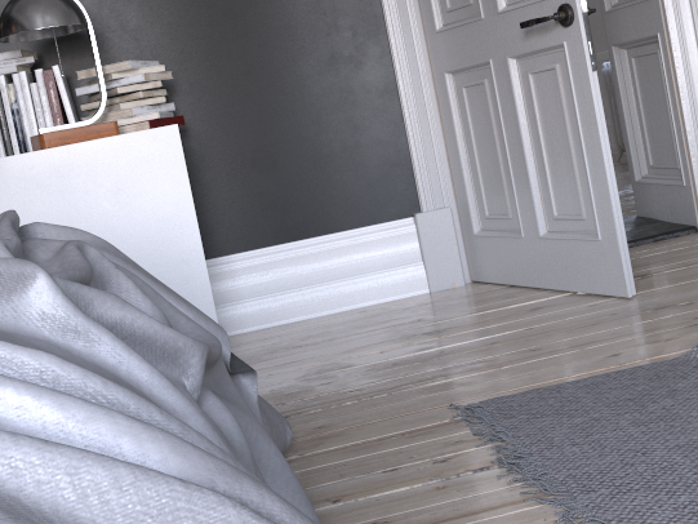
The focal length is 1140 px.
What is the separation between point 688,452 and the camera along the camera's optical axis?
233 cm

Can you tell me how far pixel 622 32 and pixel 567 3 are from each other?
1.68 m

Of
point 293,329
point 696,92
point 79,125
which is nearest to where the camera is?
point 79,125

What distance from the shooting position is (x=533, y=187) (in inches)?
169

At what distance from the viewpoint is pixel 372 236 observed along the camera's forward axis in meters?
4.80

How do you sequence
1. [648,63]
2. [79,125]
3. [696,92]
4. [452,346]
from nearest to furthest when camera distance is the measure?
[452,346] < [79,125] < [696,92] < [648,63]

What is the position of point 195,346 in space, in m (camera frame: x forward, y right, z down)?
(1.91, -0.26, 0.14)

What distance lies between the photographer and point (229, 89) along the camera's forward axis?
467 centimetres

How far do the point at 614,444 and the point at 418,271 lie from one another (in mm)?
2411

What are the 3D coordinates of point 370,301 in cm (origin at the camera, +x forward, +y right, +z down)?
(481, 9, 16)

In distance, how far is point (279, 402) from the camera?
135 inches

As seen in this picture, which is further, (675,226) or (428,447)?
(675,226)

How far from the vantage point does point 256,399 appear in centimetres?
248

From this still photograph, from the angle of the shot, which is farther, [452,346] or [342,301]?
[342,301]

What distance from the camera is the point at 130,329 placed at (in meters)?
1.82

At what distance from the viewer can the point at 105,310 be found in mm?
1796

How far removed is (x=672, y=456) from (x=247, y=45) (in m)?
2.87

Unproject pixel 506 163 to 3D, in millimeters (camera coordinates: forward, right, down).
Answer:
(4464, 614, -386)

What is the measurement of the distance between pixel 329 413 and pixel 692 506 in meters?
1.32

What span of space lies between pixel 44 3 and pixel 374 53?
57.0 inches

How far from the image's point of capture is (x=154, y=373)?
164 centimetres

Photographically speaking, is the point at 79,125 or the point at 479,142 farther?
the point at 479,142

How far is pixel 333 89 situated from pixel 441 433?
2.26 m
